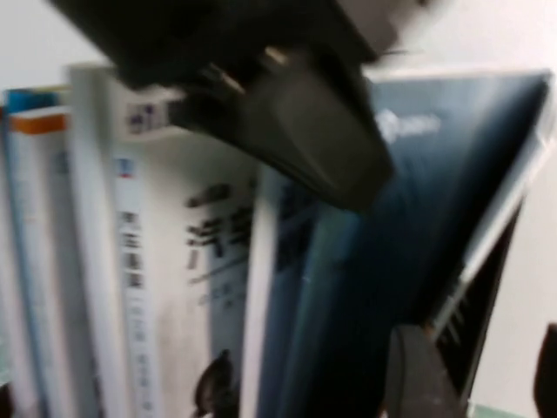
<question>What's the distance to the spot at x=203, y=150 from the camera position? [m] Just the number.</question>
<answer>0.222</answer>
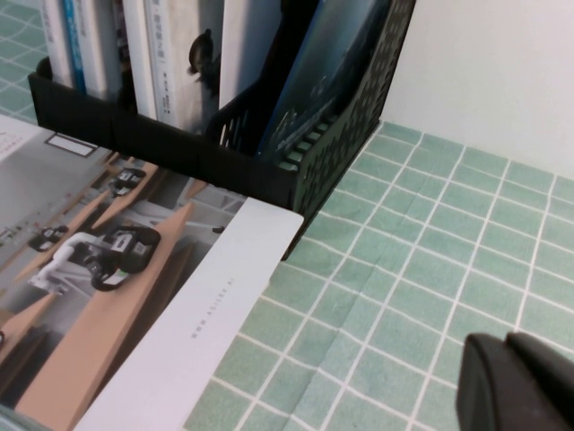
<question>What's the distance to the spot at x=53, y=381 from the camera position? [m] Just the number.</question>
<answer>0.294</answer>
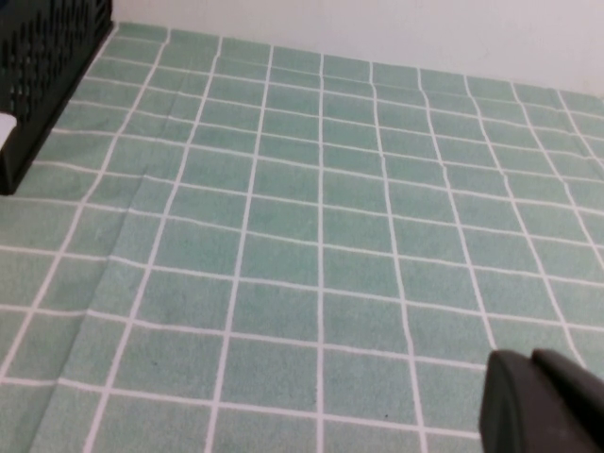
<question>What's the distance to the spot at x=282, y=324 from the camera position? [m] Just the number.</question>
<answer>0.297</answer>
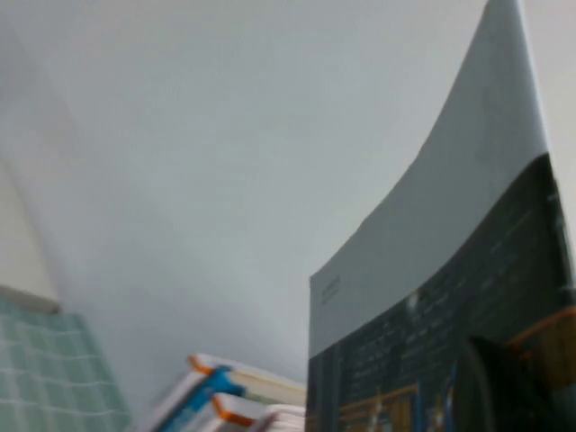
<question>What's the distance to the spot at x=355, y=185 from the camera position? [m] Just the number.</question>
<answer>0.660</answer>
